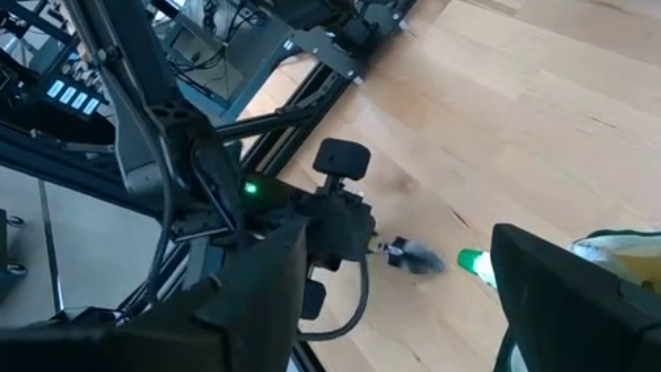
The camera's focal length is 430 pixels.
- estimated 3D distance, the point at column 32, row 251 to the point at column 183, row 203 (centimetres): 383.8
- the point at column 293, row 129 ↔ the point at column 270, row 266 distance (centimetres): 60.2
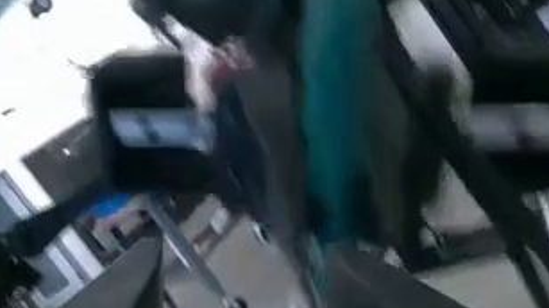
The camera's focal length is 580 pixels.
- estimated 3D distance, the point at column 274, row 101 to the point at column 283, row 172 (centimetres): 3.3
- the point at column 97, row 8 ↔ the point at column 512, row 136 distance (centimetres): 506.1
